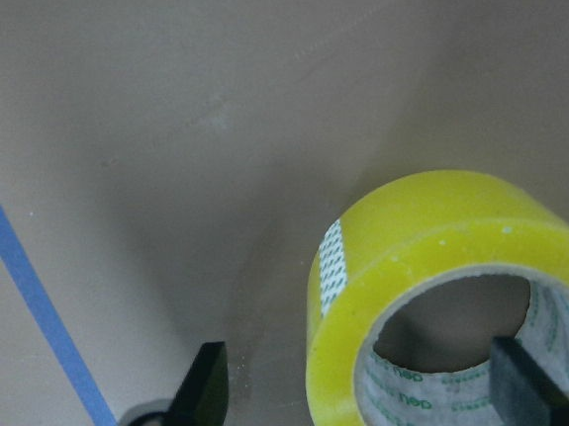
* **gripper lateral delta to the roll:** 2 cm right.
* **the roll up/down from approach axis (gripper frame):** 5 cm up.
